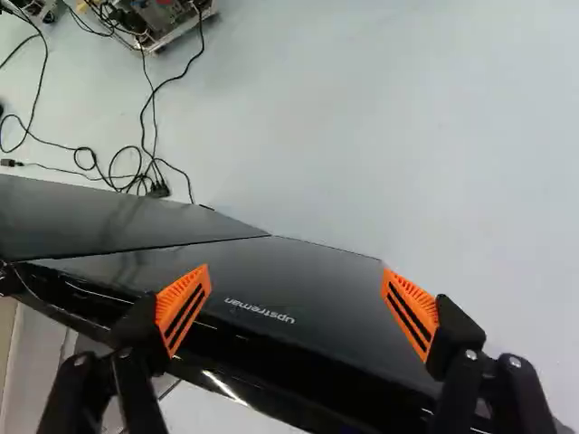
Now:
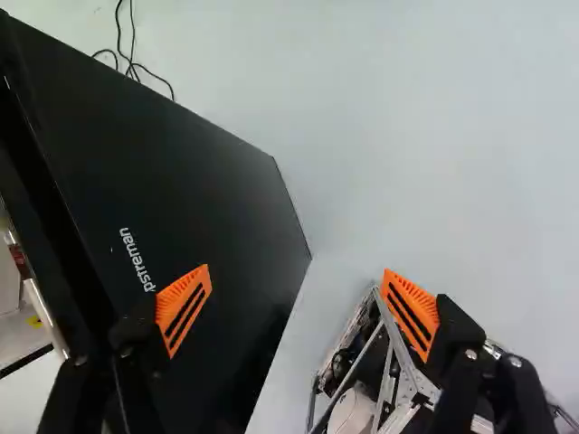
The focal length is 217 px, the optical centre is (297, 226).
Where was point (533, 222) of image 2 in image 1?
[540, 292]
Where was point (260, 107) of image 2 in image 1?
[265, 191]
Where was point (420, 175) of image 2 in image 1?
[419, 249]
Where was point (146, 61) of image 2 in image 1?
[167, 156]
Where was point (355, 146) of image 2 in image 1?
[355, 224]
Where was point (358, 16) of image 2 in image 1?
[347, 115]
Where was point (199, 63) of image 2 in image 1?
[212, 157]
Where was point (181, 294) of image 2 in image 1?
on the gripper
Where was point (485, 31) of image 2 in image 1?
[463, 119]
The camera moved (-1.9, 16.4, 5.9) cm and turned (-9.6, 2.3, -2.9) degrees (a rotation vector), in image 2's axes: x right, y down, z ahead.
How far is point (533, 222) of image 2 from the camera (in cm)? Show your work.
Match in image 1: (540, 292)
Lens distortion: too large to triangulate
Depth ≈ 77.6 cm
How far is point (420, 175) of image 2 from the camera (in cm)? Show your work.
Match in image 1: (419, 249)
Lens distortion: small
With the camera's turn undone = (419, 249) rotated by (9.6, -2.3, 2.9) degrees = (407, 218)
Disparity in y = 218 - 175 = 43 px
Pixels from centre = 218 - 226 = -8 px
Depth = (focal length · move down - pixels from centre · move ahead) / disparity = (217 · 16.4 - (-8) · 5.9) / 43 = (3558.8 - (-47.2)) / 43 = 3606 / 43 = 83.9 cm
